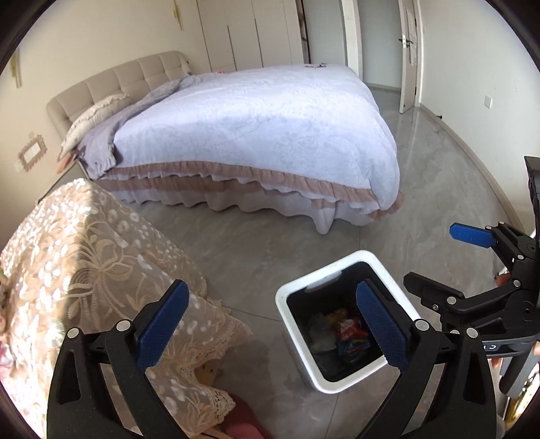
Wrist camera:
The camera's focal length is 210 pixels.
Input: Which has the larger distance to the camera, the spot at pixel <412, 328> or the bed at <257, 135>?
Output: The bed at <257, 135>.
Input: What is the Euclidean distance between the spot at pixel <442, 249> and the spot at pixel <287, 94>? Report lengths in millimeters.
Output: Approx. 827 millimeters.
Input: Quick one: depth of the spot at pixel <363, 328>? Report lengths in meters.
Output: Approx. 0.438 meters.
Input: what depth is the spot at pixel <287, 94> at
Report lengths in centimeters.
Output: Approx. 54.9 centimeters.
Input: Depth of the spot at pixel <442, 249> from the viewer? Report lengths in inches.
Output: Approx. 25.0 inches.
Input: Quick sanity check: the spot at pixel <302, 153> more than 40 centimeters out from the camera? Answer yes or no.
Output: Yes.
